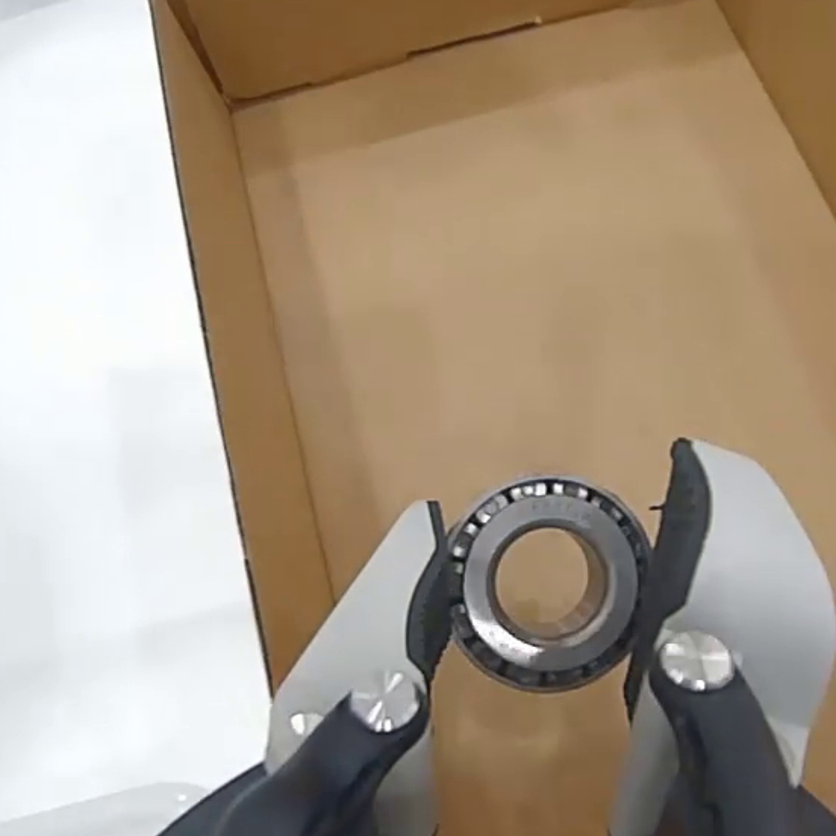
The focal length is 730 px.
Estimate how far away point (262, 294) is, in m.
0.245
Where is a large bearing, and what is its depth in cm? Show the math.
Pixel: (589, 642)
Edges: (549, 477), (549, 689)
Size in pixels = 689 - 477 = 212 px
Actual size ≈ 3.7 cm
Distance from the camera = focal length * actual size / size in pixels = 730 * 3.7 / 212 = 12.7 cm
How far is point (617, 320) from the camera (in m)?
0.240
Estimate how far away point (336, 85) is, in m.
0.277
